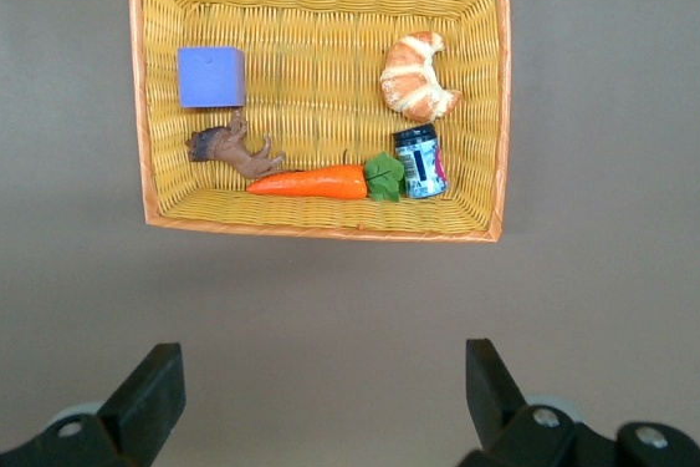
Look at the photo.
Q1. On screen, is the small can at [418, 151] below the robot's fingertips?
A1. No.

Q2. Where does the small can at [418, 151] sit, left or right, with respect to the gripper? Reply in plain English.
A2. The lateral correction needed for the small can at [418, 151] is to the right.

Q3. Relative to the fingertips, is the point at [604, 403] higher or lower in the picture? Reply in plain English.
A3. In the picture, the point at [604, 403] appears lower than the fingertips.

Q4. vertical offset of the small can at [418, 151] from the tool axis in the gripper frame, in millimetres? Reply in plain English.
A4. In the gripper frame, the vertical correction needed to align with the small can at [418, 151] is 40 millimeters up.

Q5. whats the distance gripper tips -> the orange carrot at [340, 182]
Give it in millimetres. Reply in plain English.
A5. The distance separating the orange carrot at [340, 182] from the fingertips is 388 millimeters.

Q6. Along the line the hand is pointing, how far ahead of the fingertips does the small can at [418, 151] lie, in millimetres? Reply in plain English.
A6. The approach-axis offset between the TCP and the small can at [418, 151] is 372 millimeters.

